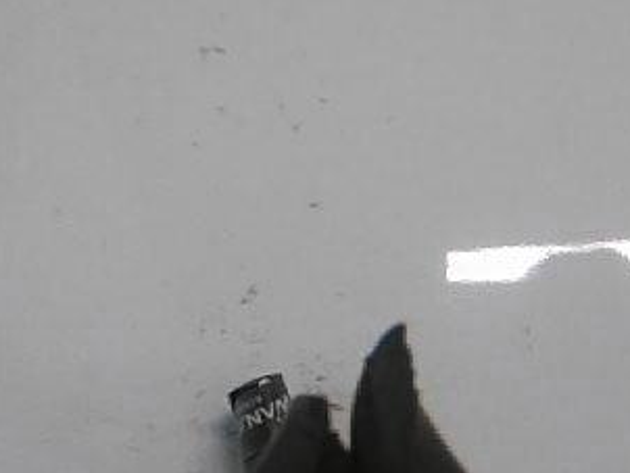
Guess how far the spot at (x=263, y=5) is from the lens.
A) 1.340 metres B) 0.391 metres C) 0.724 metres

B

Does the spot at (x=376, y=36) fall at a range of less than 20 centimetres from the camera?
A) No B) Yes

A

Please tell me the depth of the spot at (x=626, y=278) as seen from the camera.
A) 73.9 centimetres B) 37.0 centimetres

B

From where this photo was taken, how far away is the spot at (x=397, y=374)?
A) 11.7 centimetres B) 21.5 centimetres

A

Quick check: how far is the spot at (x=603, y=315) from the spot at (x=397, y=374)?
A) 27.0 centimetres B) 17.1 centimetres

A

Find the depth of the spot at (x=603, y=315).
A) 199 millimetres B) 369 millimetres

B

